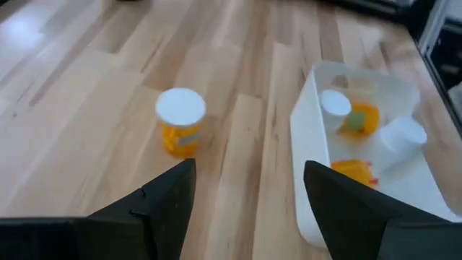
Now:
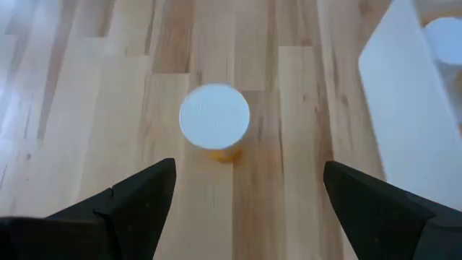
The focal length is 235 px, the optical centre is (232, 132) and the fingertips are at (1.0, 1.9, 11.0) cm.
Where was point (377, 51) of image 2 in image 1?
[299, 108]
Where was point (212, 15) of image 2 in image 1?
[198, 62]
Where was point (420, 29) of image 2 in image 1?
[316, 93]
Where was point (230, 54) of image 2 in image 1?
[203, 89]
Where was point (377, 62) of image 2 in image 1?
[299, 115]
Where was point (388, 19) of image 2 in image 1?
[305, 89]
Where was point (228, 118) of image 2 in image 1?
[190, 110]
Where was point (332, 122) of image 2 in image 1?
[265, 149]
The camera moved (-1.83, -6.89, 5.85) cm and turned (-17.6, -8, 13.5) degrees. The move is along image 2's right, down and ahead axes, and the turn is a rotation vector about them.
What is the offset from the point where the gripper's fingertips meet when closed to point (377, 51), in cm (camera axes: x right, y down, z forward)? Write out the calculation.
In image 1: (299, 108)
Lens distortion: small
With the camera's turn undone = (299, 108) rotated by (17.6, 8, -13.5) degrees = (327, 5)
Shift in x = 327 − 377 = -50 px
Pixels from centre = 327 − 232 = 95 px
Depth = (focal length × move right − pixels from centre × move ahead) ÷ shift = (235 × (-1.83) − 95 × 5.85) ÷ (-50) = (-430.05 − 555.75) ÷ (-50) = -985.8 ÷ (-50) = 19.7 cm
Right of the camera = (x − centre x) × depth ÷ focal length = (377 − 232) × 19.7 ÷ 235 = 12.2 cm
Down from the camera = (y − centre y) × depth ÷ focal length = (51 − 132) × 19.7 ÷ 235 = -6.8 cm
From the fingertips = (right, down, depth) − fingertips = (12.2, -6.8, 19.7) − (1.0, 1.9, 11.0) = (11.2, -8.7, 8.7) cm
Between the fingers? no
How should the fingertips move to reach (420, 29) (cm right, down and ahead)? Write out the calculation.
In image 1: (316, 93)
Lens distortion: small
With the camera's turn undone = (316, 93) rotated by (17.6, 8, -13.5) degrees = (345, -21)
Shift in x = 345 − 420 = -75 px
Pixels from centre = 345 − 232 = 113 px
Depth = (focal length × move right − pixels from centre × move ahead) ÷ shift = (235 × (-1.83) − 113 × 5.85) ÷ (-75) = (-430.05 − 661.05) ÷ (-75) = -1091.1 ÷ (-75) = 14.5 cm
Right of the camera ≈ 11.8 cm
Down from the camera ≈ -6.4 cm
From the fingertips = (right, down, depth) − fingertips = (11.8, -6.4, 14.5) − (1.0, 1.9, 11.0) = (10.8, -8.3, 3.5) cm
Between the fingers? no
